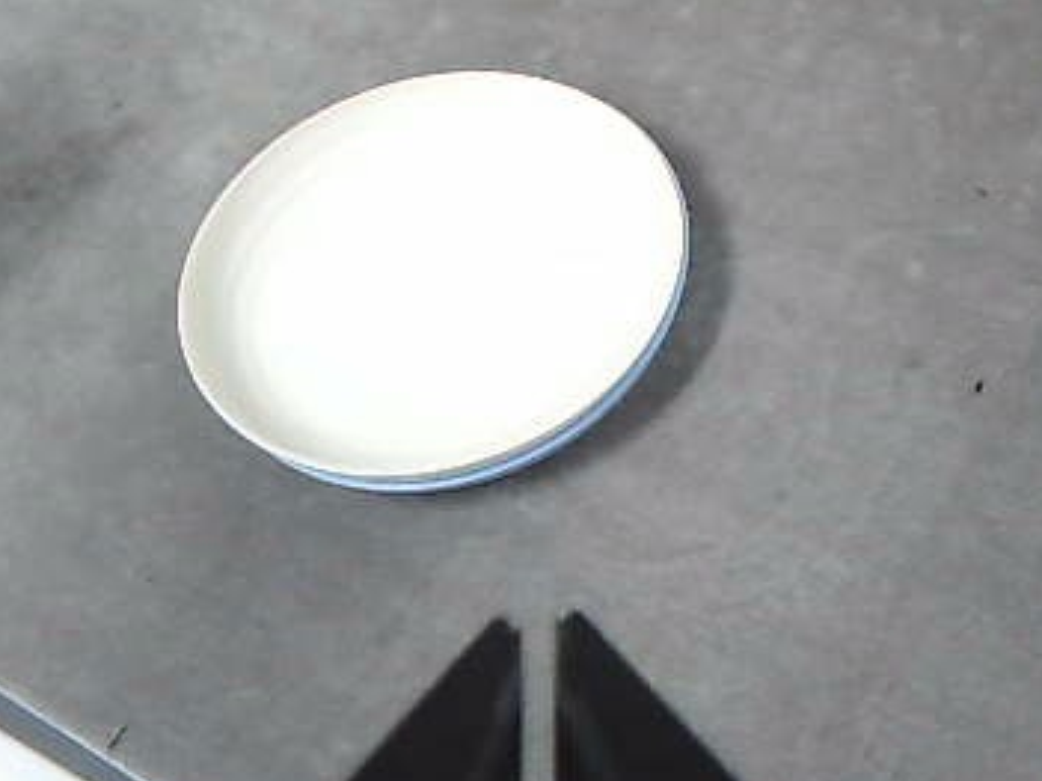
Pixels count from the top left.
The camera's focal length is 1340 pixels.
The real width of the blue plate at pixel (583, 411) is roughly 0.211 m.
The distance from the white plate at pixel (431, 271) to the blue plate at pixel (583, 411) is 0.108 m.
